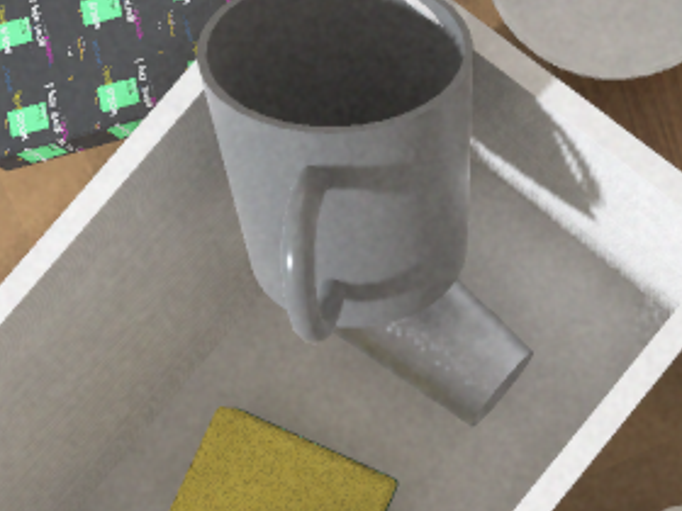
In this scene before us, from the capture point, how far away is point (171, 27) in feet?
1.718

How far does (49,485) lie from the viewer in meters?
0.449

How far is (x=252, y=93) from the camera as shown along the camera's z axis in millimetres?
345

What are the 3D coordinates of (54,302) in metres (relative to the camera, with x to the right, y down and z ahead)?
(-0.104, 0.019, 0.353)

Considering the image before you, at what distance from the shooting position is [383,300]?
33.0 centimetres

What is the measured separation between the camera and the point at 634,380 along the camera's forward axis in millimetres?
274

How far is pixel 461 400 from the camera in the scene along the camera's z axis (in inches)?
15.78

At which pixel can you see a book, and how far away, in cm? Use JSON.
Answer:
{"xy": [98, 25], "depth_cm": 53.5}

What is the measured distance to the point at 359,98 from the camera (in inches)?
14.51

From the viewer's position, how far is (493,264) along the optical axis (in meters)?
0.464
